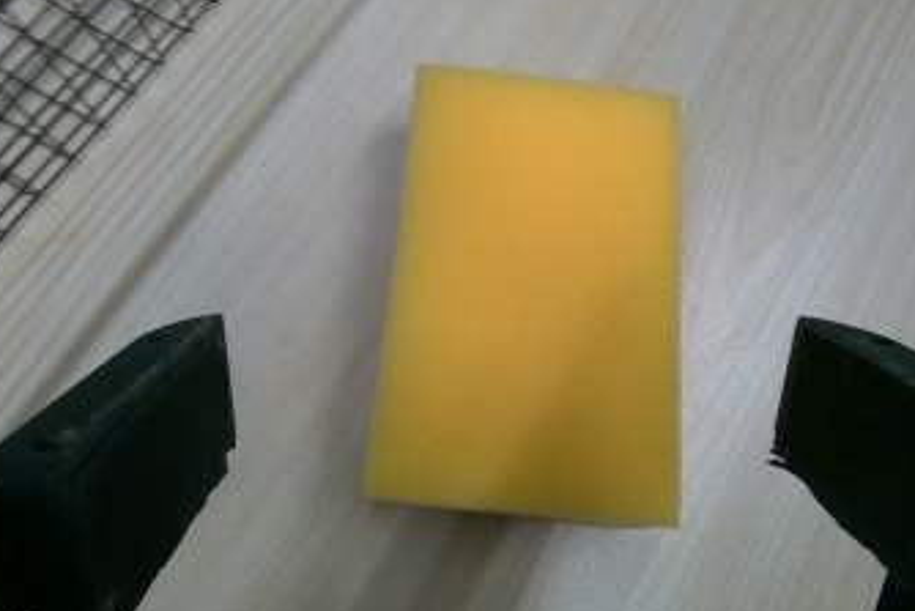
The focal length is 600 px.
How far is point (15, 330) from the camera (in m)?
0.156
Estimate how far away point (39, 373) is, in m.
0.154
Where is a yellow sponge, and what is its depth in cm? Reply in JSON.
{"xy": [527, 423], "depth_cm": 13.0}
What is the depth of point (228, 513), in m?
0.150
